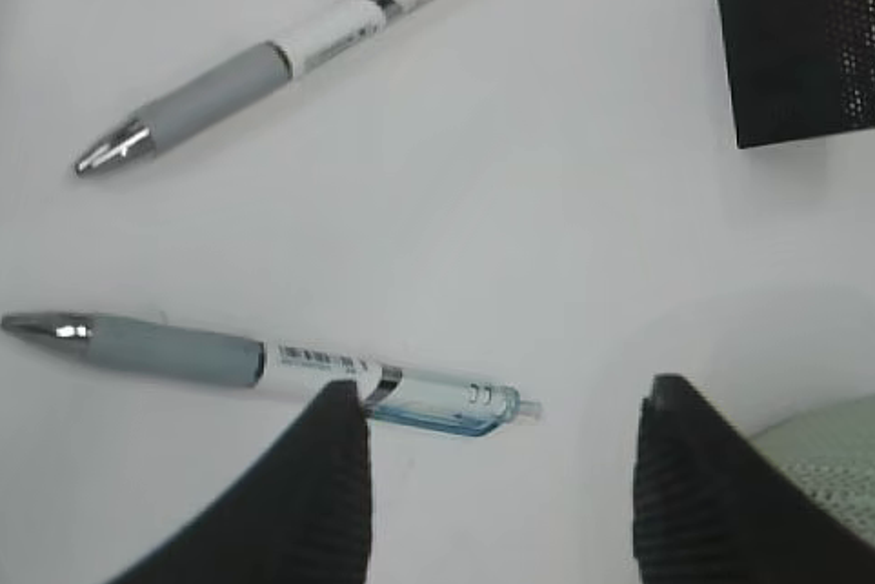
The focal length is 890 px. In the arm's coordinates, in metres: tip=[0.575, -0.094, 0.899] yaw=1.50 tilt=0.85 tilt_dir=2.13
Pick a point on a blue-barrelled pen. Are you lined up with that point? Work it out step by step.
Blue-barrelled pen: pixel (261, 357)
Where the gripper would land if it went straight down: (159, 342)
Error right in the image ≈ 0.023 m
Error up in the image ≈ -0.005 m
Image right, in the arm's axes = (cos(yaw), sin(yaw)) = (cos(1.50), sin(1.50)) = (0.071, 0.997)
Image up, in the arm's axes = (-sin(yaw), cos(yaw)) = (-0.997, 0.071)
Move = error right × image right + error up × image up = 0.023 × (0.071, 0.997) + (-0.005) × (-0.997, 0.071) = (0.007, 0.023) m
Target = tip + move = (0.575, -0.094) + (0.007, 0.023) = (0.582, -0.071) m
Distance to move = √(0.007² + 0.023²) = 0.024 m
Lined up (within 0.02 m)? 0.024 ≥ 0.02, so no
